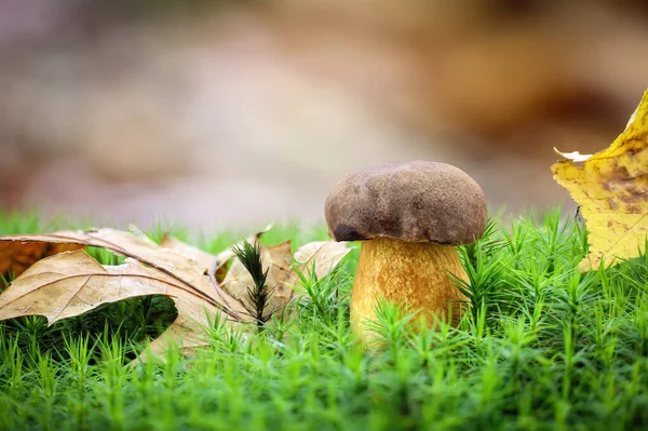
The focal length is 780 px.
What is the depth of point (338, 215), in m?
0.301
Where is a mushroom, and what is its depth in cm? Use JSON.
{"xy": [407, 236], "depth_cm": 28.9}
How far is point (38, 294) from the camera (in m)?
0.306
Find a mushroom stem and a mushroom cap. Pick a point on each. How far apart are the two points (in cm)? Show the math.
Mushroom stem: pixel (405, 280), depth ≈ 30.9 cm
Mushroom cap: pixel (408, 205), depth ≈ 28.8 cm
Difference across the image ≈ 2.9 cm
Depth difference = 30.9 - 28.8 = 2.1 cm
Total distance = √(difference across the image² + depth difference²) = √(2.9² + 2.1²) = 3.6 cm
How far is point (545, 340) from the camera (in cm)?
27.4
